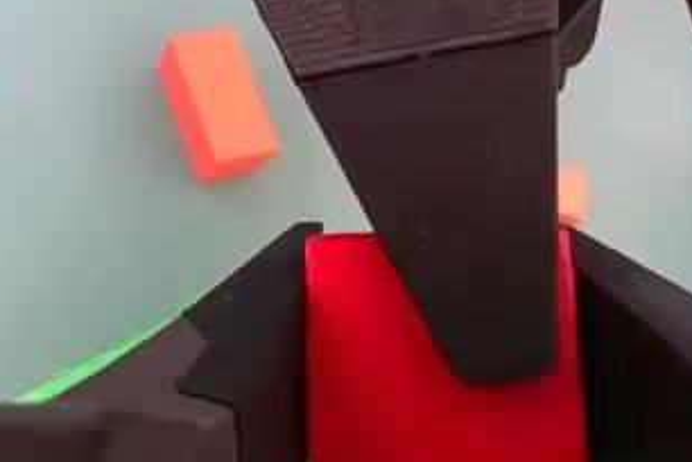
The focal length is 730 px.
Q1. Compute the real length of the block near (x=211, y=84). Give it in cm.
A1. The longest measurement of the block near (x=211, y=84) is around 6.6 cm.

Q2. distance camera the block near (x=211, y=84)
Give it in cm.
A2. Judging by eye, the block near (x=211, y=84) is 31.3 cm from the camera.

Q3. Let's figure out how wide the block near (x=211, y=84) is. Give it in cm.
A3. The block near (x=211, y=84) is approximately 3.9 cm in width.

